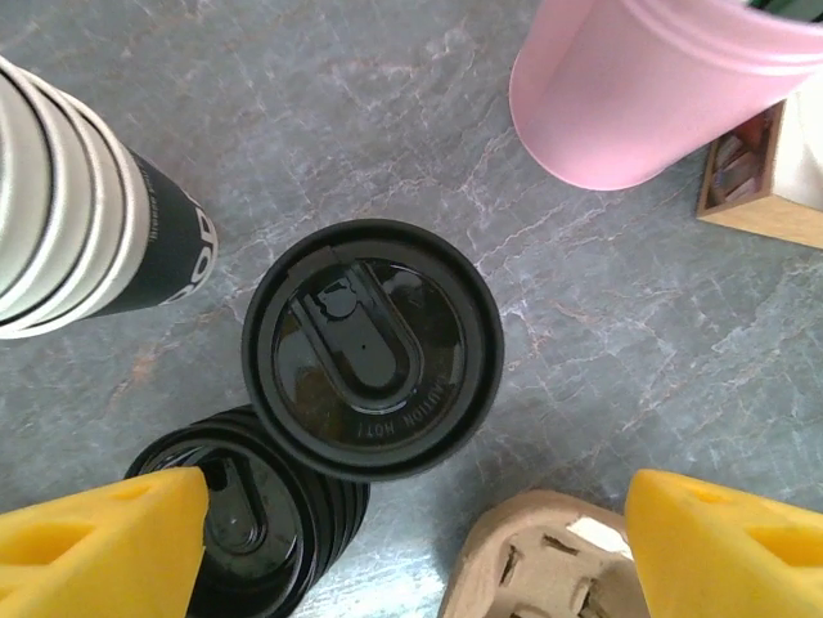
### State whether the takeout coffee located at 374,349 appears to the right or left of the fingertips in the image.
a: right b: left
b: left

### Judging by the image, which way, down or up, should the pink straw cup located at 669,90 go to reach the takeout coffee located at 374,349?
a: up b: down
b: down

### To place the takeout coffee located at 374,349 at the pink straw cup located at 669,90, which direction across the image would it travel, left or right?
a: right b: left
a: right

